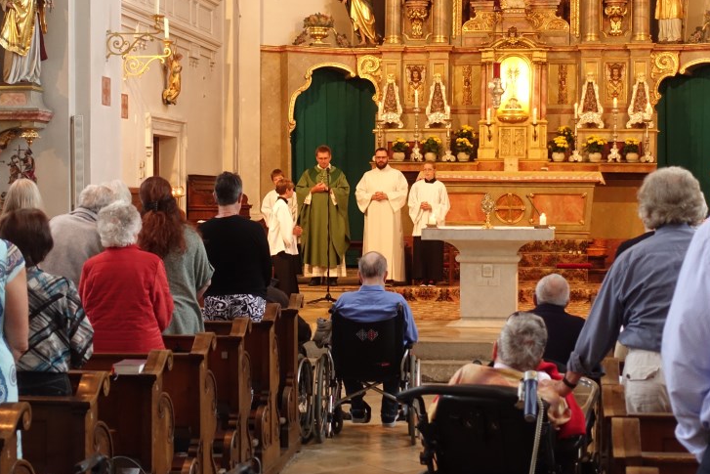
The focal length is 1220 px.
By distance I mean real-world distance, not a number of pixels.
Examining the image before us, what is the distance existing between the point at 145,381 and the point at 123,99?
7.77 meters

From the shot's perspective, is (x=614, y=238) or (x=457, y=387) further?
(x=614, y=238)

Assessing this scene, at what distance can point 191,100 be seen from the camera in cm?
1494

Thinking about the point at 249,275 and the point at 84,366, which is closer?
the point at 84,366

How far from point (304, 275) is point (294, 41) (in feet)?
11.5

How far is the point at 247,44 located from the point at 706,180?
654 centimetres

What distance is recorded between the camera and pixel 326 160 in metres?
13.7

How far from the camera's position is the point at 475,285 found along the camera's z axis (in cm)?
1101

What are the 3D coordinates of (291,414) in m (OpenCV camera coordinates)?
(-0.38, 1.06, 7.32)

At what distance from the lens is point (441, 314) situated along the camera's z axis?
12408 millimetres

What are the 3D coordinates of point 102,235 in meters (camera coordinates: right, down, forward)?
(-1.08, -0.01, 5.20)

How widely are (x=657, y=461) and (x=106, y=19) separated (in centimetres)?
861

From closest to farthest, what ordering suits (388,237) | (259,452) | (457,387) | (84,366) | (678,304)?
(678,304) → (457,387) → (84,366) → (259,452) → (388,237)

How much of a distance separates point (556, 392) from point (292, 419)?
3.38 metres

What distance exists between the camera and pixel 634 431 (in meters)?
3.60

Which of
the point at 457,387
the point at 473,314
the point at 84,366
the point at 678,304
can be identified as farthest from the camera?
the point at 473,314

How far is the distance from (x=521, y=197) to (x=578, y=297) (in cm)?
181

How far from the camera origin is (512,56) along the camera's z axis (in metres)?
16.1

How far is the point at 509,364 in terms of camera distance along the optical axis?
4.34 metres

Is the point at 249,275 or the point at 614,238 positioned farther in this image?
the point at 614,238

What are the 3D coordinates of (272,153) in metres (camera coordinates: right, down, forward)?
(-1.13, -1.15, 16.83)

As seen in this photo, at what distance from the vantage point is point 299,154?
17074 millimetres

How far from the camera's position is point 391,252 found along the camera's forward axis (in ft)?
48.3
